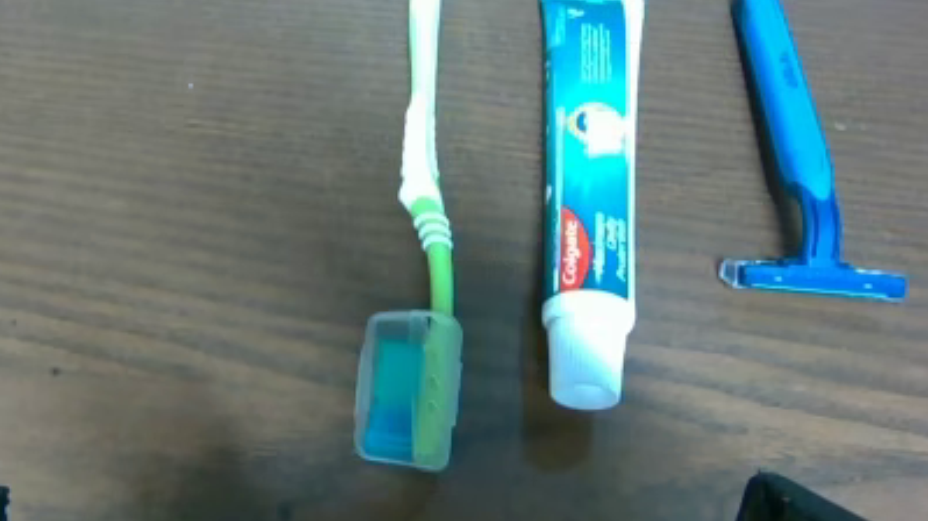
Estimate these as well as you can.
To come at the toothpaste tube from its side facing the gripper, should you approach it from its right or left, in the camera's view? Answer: left
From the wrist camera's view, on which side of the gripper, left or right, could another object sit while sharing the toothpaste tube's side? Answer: right
